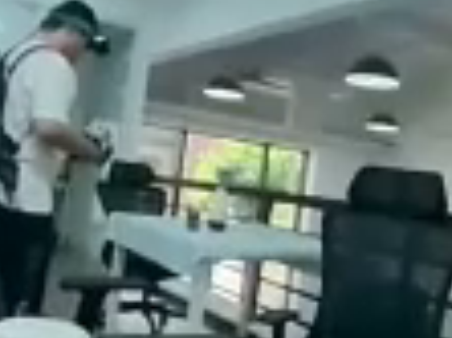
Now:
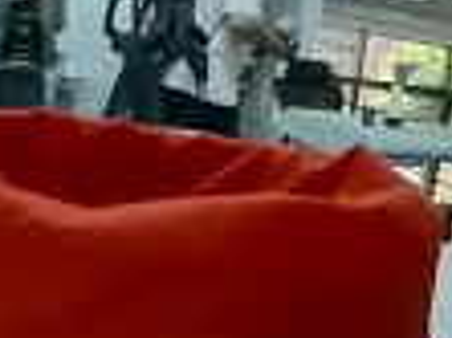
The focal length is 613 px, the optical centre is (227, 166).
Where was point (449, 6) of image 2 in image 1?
[266, 105]
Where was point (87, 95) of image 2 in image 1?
out of view
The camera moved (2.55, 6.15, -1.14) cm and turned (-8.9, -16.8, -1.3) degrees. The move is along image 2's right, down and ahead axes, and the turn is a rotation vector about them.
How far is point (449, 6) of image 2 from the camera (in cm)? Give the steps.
Same point in image 1: (266, 105)
Lens distortion: too large to triangulate
Estimated depth ≈ 596.8 cm
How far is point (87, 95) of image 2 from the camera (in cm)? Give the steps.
Same point in image 1: out of view, so can't triangulate
Estimated depth ≈ 511.0 cm
